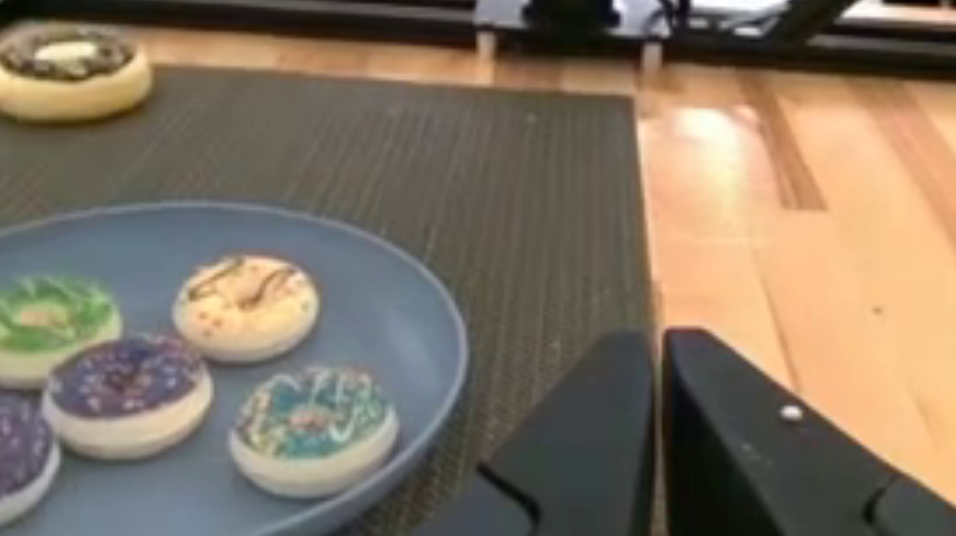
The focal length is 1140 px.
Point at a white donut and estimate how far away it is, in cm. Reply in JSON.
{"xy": [246, 306], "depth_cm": 40.0}
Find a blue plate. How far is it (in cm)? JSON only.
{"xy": [159, 523], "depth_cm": 32.8}
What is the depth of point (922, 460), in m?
0.400
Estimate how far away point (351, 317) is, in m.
0.425
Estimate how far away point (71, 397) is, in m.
0.353
